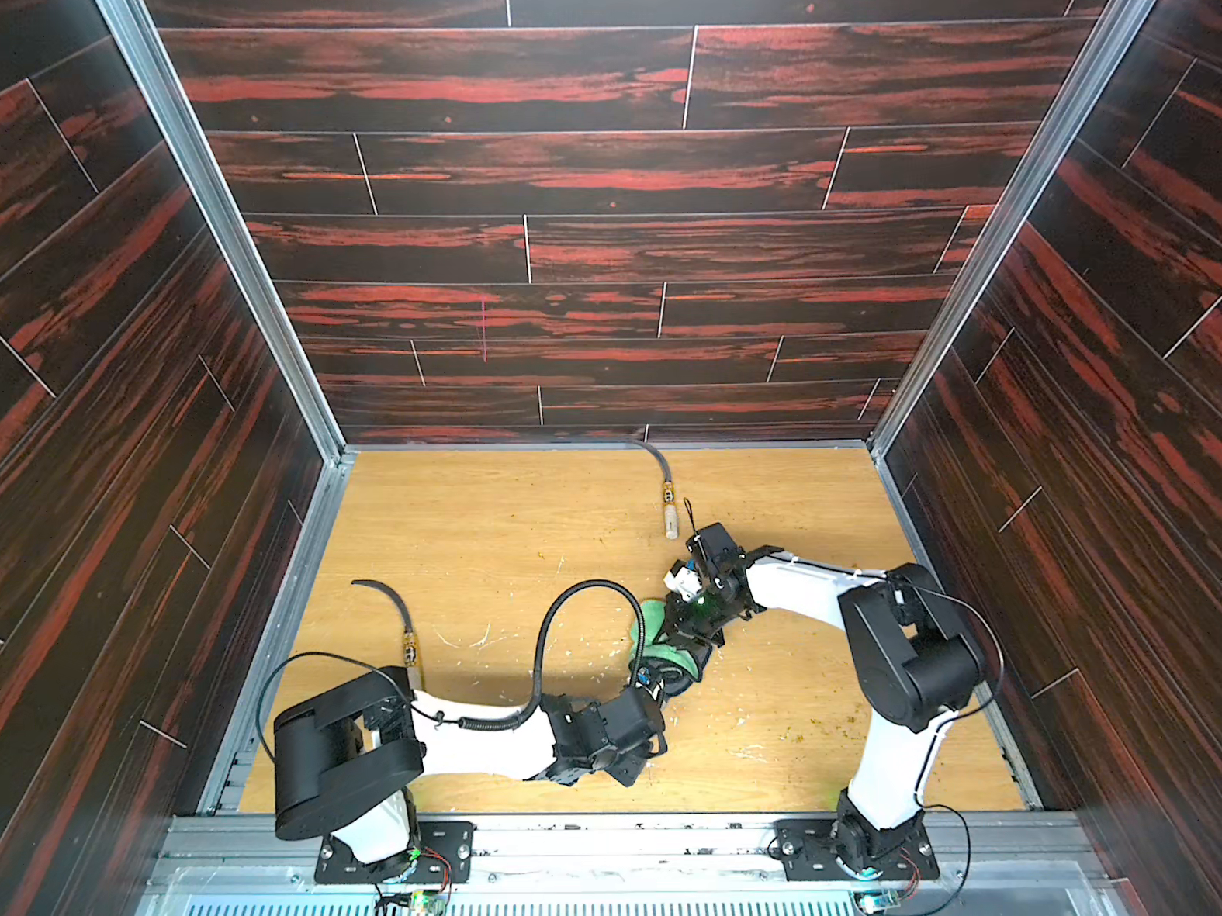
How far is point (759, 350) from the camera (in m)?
1.062
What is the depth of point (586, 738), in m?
0.650
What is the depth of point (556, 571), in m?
1.028
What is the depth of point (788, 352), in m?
1.064
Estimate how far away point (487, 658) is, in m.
0.937
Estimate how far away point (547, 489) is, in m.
1.162
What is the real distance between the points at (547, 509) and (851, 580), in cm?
66.1
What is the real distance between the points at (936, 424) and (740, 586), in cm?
62.7
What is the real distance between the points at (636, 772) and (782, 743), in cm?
25.6
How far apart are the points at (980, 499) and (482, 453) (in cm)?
92.7
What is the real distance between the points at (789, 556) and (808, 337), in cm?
53.5
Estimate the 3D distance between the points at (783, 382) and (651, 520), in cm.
37.5
